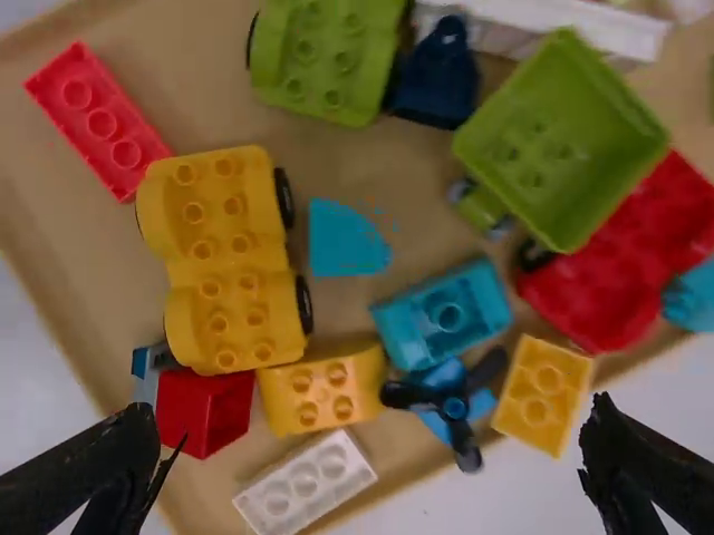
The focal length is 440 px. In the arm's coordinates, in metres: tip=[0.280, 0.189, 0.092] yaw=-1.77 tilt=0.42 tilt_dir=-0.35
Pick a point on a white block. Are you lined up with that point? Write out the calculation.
White block: at (307, 485)
Spot straight below the gripper: (351, 331)
Offset right in the picture ≈ -0.023 m
Offset up in the picture ≈ -0.076 m
Picture right, in the arm's axes = (cos(yaw), sin(yaw)) = (cos(-1.77), sin(-1.77)) = (-0.198, -0.980)
Picture up, in the arm's axes = (-sin(yaw), cos(yaw)) = (0.980, -0.198)
Move = offset right * picture right + offset up * picture up = -0.023 * (-0.198, -0.980) + (-0.076) * (0.980, -0.198) = (-0.070, 0.038) m
New position = tip + move = (0.280, 0.189) + (-0.070, 0.038) = (0.210, 0.227) m
Distance to move = sqrt((-0.070)^2 + 0.038^2) = 0.080 m
Lined up (within 0.02 m)? 0.080 >= 0.02, so no
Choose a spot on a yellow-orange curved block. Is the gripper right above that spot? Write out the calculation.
Yellow-orange curved block: at (322, 390)
Spot straight below the gripper: (351, 331)
Offset right in the picture ≈ -0.014 m
Offset up in the picture ≈ -0.024 m
Picture right, in the arm's axes = (cos(yaw), sin(yaw)) = (cos(-1.77), sin(-1.77)) = (-0.198, -0.980)
Picture up, in the arm's axes = (-sin(yaw), cos(yaw)) = (0.980, -0.198)
Move = offset right * picture right + offset up * picture up = -0.014 * (-0.198, -0.980) + (-0.024) * (0.980, -0.198) = (-0.021, 0.018) m
New position = tip + move = (0.280, 0.189) + (-0.021, 0.018) = (0.259, 0.207) m
Distance to move = sqrt((-0.021)^2 + 0.018^2) = 0.028 m
Lined up (within 0.02 m)? 0.028 >= 0.02, so no
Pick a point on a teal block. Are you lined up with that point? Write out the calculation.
Teal block: at (443, 315)
Spot straight below the gripper: (351, 331)
Offset right in the picture ≈ 0.041 m
Offset up in the picture ≈ 0.010 m
Picture right, in the arm's axes = (cos(yaw), sin(yaw)) = (cos(-1.77), sin(-1.77)) = (-0.198, -0.980)
Picture up, in the arm's axes = (-sin(yaw), cos(yaw)) = (0.980, -0.198)
Move = offset right * picture right + offset up * picture up = 0.041 * (-0.198, -0.980) + 0.010 * (0.980, -0.198) = (0.002, -0.042) m
New position = tip + move = (0.280, 0.189) + (0.002, -0.042) = (0.282, 0.147) m
Distance to move = sqrt(0.002^2 + (-0.042)^2) = 0.042 m
Lined up (within 0.02 m)? 0.042 >= 0.02, so no
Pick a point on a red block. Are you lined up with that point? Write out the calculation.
Red block: at (98, 122)
Spot straight below the gripper: (351, 331)
Offset right in the picture ≈ -0.115 m
Offset up in the picture ≈ 0.099 m
Picture right, in the arm's axes = (cos(yaw), sin(yaw)) = (cos(-1.77), sin(-1.77)) = (-0.198, -0.980)
Picture up, in the arm's axes = (-sin(yaw), cos(yaw)) = (0.980, -0.198)
Move = offset right * picture right + offset up * picture up = -0.115 * (-0.198, -0.980) + 0.099 * (0.980, -0.198) = (0.120, 0.093) m
New position = tip + move = (0.280, 0.189) + (0.120, 0.093) = (0.400, 0.282) m
Distance to move = sqrt(0.120^2 + 0.093^2) = 0.152 m
Lined up (within 0.02 m)? 0.152 >= 0.02, so no
